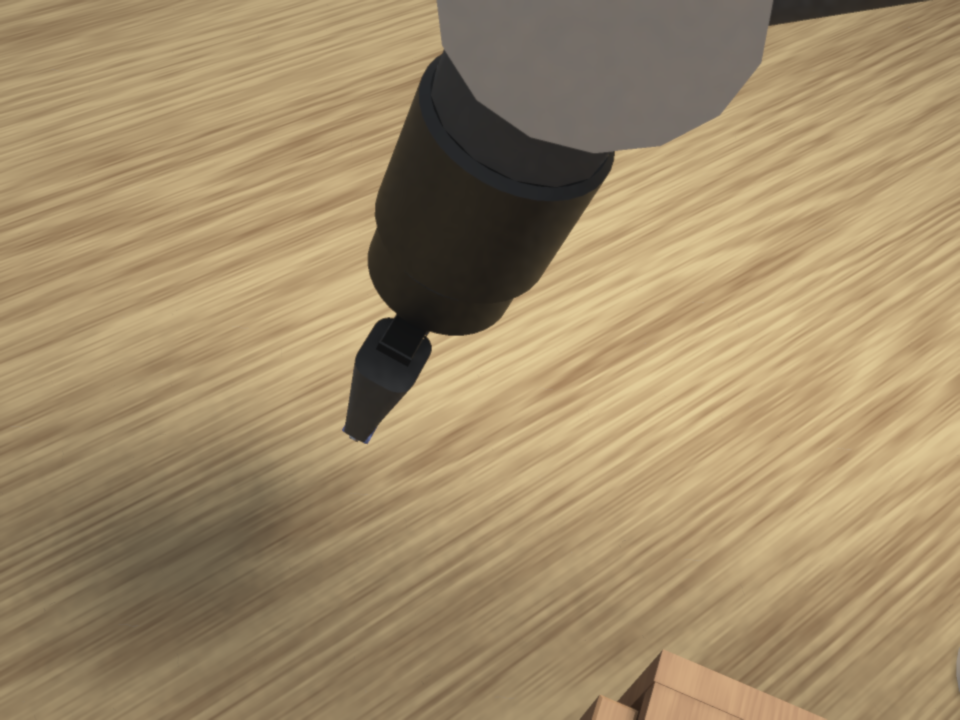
From the camera, how far is the spot at pixel <308, 574>? Reply in plain English.

Estimated at 58 cm.

From the camera, how far is the spot at pixel <817, 550>? Reply in plain English.

Estimated at 63 cm.

From the camera, how far is the spot at pixel <212, 31>? Reply in plain English.

Estimated at 85 cm.

From the camera, how far is the spot at pixel <782, 115>? Reply in plain English.

Estimated at 89 cm.

From the camera, how far is the spot at pixel <551, 371>? Reply in plain English.

Estimated at 69 cm.

From the camera, how far is the spot at pixel <398, 343>? Reply in plain English.

Estimated at 37 cm.

